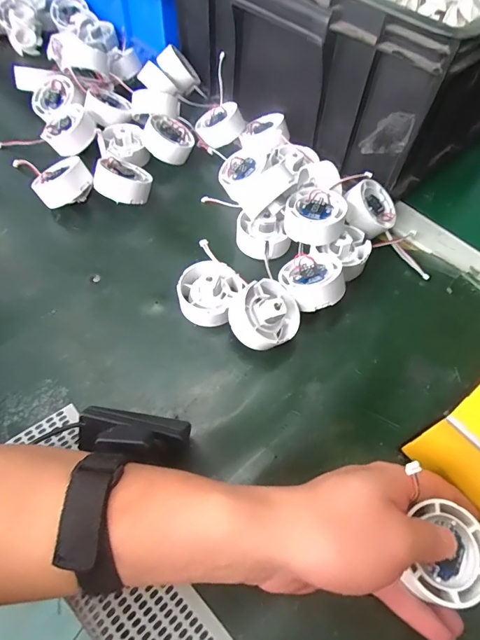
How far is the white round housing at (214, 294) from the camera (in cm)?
35.5
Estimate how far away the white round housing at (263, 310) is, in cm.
33.6
